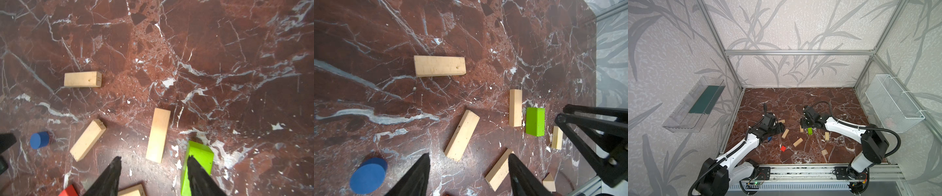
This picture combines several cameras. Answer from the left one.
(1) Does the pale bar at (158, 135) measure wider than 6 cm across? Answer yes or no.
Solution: no
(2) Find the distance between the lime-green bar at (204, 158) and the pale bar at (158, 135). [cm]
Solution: roughly 6.7 cm
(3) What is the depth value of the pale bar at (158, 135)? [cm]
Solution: 16.9 cm, roughly.
